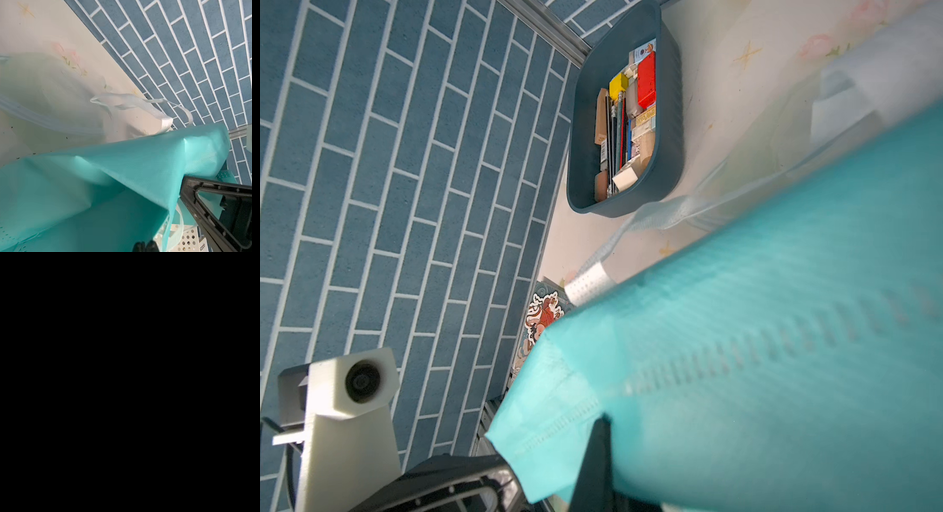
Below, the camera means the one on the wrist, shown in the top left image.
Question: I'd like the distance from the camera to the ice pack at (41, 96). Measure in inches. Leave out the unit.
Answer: 12.2

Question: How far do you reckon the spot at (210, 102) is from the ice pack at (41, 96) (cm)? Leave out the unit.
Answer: 60.7

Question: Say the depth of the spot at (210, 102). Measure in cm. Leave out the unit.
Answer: 68.4

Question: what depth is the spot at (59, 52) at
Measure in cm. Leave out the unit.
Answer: 37.5

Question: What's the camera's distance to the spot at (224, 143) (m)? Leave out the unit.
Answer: 0.186

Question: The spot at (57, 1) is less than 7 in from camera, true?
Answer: no

